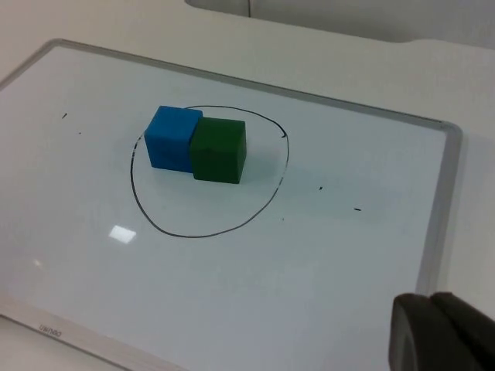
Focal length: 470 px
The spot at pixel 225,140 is 55 millimeters above the table.
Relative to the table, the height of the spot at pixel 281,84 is 0 millimeters.
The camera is 369 millimeters above the table.
